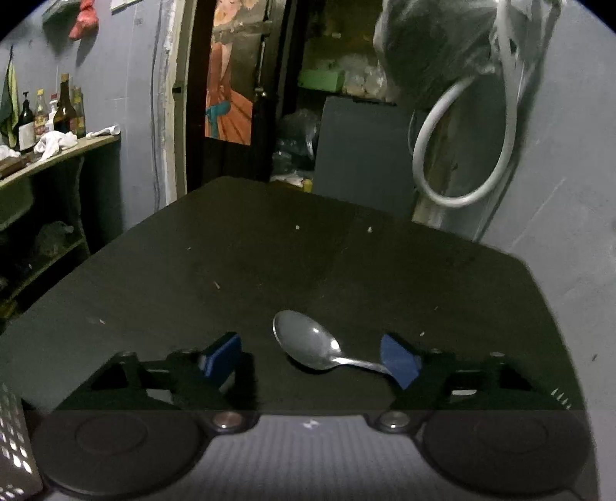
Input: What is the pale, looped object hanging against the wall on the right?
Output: A hose or flexible tube
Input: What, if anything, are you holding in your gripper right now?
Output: Nothing
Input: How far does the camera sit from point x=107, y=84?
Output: 60.7 cm
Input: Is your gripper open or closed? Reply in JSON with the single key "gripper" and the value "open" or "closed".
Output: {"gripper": "open"}
